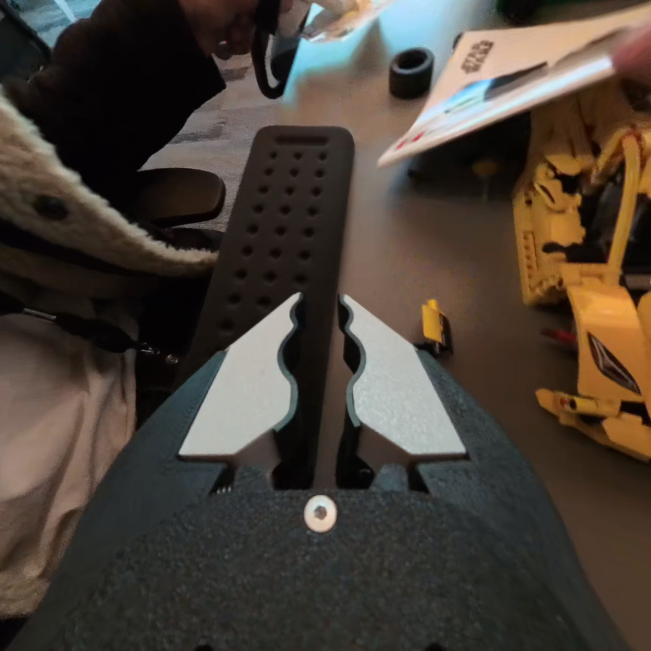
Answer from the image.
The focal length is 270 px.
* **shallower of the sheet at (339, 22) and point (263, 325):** point (263, 325)
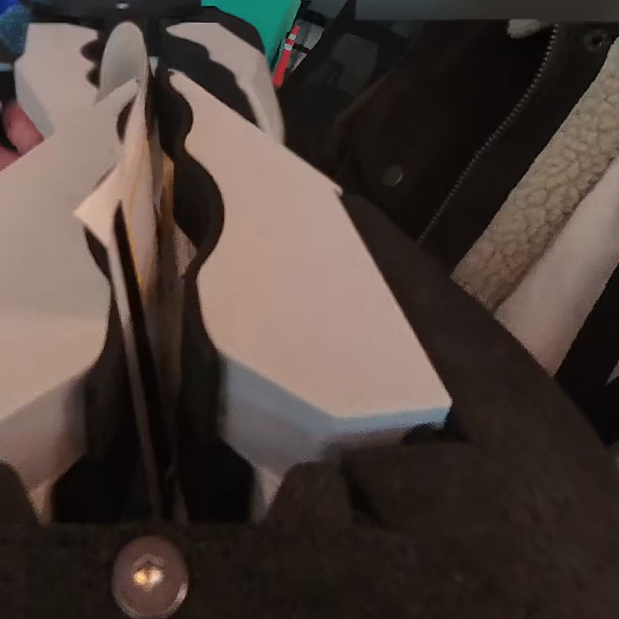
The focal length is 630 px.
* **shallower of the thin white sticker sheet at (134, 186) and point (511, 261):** the thin white sticker sheet at (134, 186)
